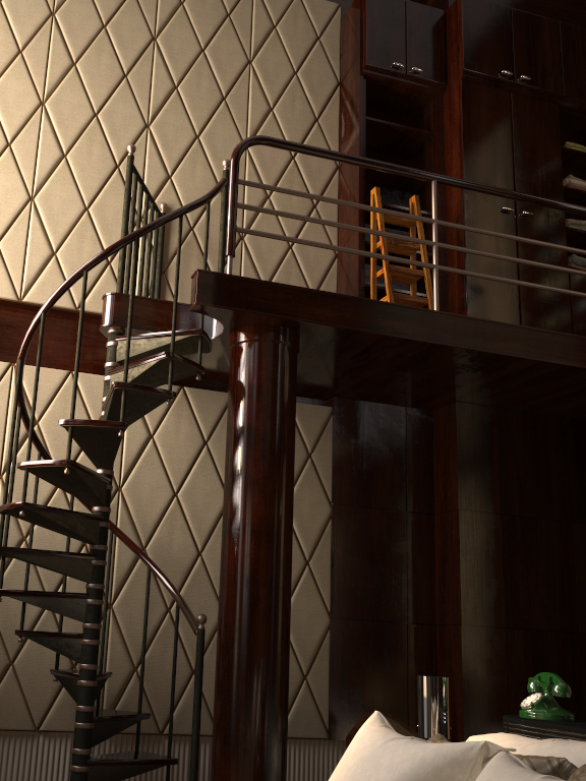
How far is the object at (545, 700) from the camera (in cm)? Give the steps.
Endpoints: (519, 715), (573, 715)
True size ≈ 16.1 cm
Size in pixels = 573 − 519 = 54 px
Focal length ≈ 900 px
Depth = focal length × true size ÷ size in pixels = 900 × 16.1 ÷ 54 = 268.3 cm
